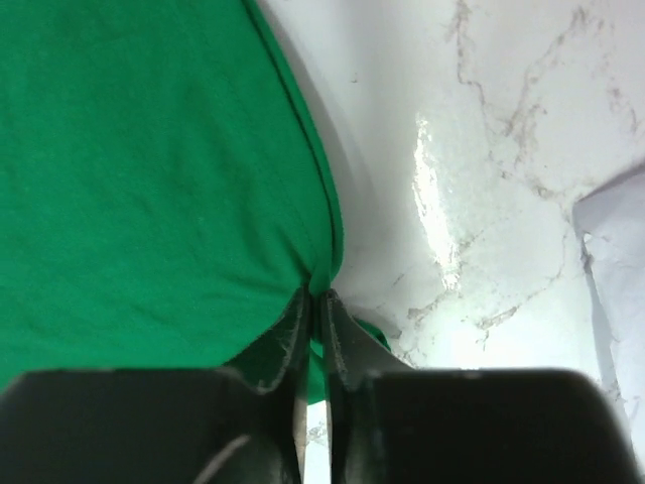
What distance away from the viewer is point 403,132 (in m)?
0.123

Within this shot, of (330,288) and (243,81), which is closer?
(243,81)

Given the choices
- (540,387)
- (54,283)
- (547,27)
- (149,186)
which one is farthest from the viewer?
(54,283)

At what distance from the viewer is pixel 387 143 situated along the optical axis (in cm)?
12.5

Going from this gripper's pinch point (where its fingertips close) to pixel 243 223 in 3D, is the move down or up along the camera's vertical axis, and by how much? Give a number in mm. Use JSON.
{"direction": "up", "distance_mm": 28}

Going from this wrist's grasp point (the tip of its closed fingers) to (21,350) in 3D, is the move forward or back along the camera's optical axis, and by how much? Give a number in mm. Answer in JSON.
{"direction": "forward", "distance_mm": 27}

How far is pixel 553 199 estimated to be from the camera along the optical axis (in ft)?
0.417

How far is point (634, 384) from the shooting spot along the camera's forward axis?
139 mm

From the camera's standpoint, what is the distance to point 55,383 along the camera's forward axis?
0.109 feet

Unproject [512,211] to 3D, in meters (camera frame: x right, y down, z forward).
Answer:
(0.064, -0.011, 0.130)

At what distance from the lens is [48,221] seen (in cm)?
14.9

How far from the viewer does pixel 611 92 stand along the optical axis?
0.112 m

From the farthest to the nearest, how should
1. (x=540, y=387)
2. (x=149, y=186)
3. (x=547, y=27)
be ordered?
(x=149, y=186) > (x=547, y=27) > (x=540, y=387)

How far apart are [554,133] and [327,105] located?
0.070m

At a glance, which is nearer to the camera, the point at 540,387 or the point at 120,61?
the point at 540,387

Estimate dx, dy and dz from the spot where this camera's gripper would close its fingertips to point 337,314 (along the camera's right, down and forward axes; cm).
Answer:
(0.7, 0.0, -3.5)

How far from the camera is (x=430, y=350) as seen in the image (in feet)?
0.520

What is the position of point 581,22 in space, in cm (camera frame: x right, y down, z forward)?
(7.1, -6.0, 10.6)

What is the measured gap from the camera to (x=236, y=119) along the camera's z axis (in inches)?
4.95

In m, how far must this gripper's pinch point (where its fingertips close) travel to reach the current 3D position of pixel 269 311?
0.021

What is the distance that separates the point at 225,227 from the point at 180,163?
26 millimetres

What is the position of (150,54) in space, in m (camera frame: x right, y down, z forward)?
(-0.052, -0.058, 0.120)

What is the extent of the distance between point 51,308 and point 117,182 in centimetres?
6.9

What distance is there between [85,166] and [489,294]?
6.02 inches

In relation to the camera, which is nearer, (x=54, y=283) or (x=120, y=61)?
(x=120, y=61)

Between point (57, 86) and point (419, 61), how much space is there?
4.53 inches
